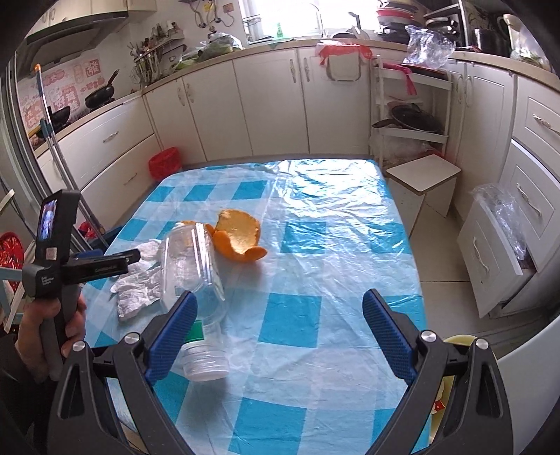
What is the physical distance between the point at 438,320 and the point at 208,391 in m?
0.683

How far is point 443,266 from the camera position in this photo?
24.95 inches

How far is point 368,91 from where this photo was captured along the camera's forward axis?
86.6cm

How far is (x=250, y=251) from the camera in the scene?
0.224m

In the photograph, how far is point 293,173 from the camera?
39.0 cm

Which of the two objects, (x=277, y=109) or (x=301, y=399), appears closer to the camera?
(x=301, y=399)

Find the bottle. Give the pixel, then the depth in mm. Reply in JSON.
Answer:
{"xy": [191, 263], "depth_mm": 187}

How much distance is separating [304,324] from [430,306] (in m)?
0.606

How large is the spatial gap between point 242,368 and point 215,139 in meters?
1.398

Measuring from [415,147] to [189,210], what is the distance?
100.6cm

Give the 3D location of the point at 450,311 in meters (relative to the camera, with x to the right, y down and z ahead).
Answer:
(0.565, 0.252, 0.512)

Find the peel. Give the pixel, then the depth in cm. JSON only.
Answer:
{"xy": [238, 240], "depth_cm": 25.3}

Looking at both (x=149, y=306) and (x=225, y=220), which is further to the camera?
(x=225, y=220)

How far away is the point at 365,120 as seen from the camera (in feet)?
3.255

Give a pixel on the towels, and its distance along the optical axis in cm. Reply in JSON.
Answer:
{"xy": [137, 284], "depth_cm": 24.7}

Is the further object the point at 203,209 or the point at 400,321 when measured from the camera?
the point at 203,209

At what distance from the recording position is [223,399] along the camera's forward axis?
0.142 m

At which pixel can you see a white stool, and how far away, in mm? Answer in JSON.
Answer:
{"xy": [424, 175], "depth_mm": 628}

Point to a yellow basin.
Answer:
[448, 388]

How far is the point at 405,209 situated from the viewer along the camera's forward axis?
674mm

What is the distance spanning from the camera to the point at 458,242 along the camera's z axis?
0.591 m

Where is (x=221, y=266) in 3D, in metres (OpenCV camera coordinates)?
(-0.073, 0.039, 0.258)
